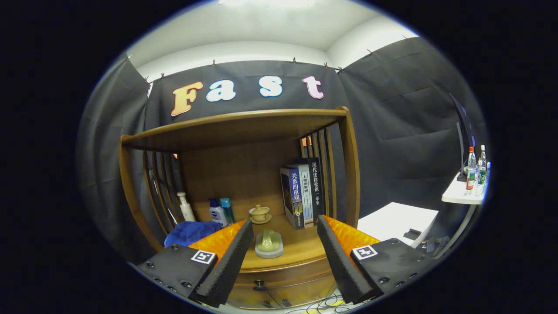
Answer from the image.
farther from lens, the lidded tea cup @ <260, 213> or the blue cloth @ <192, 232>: The lidded tea cup.
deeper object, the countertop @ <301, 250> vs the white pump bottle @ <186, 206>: The white pump bottle.
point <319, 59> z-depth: 126.7 centimetres.
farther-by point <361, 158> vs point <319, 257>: 87.2 centimetres.
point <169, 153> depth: 44.3 centimetres.
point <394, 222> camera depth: 49.6 centimetres.
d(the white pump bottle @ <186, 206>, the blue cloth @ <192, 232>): 15.0 centimetres.
